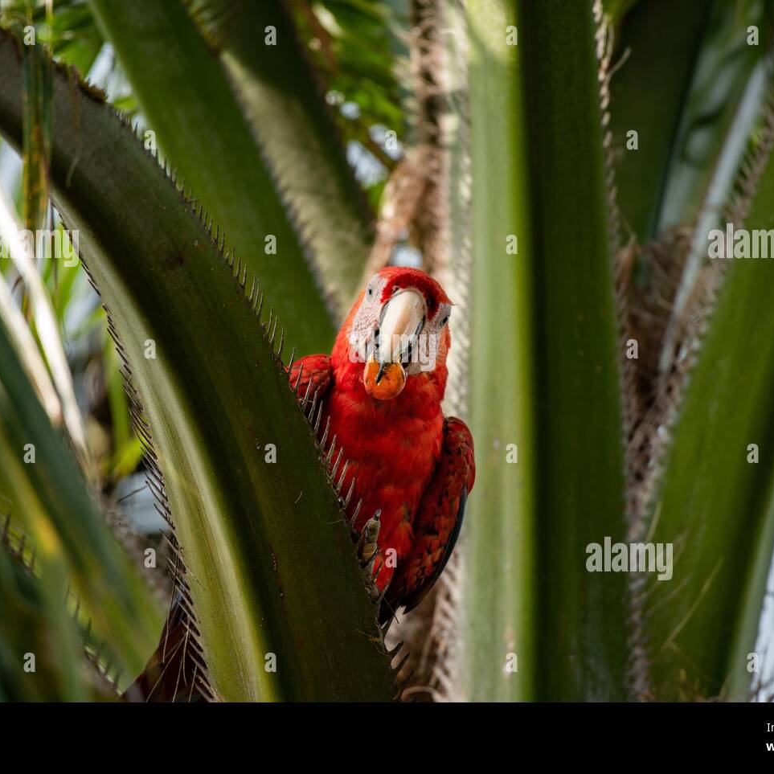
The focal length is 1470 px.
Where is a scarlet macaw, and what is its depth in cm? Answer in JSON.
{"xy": [374, 452], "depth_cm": 141.8}
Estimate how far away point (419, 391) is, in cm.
143.2
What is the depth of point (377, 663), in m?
1.090
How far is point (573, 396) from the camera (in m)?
1.328
